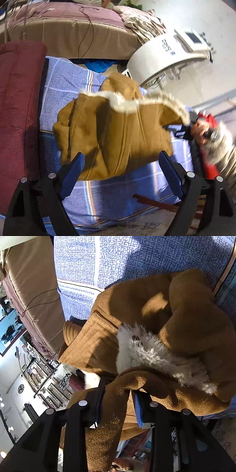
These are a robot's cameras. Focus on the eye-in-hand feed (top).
The scene depth at point (123, 49) is 112 centimeters.
Along the camera's viewing axis, the blue checked sheet at pixel (64, 85) is 35 centimeters out.
Subtracting the depth of point (184, 39) from that of point (215, 88) gives 17 centimeters.
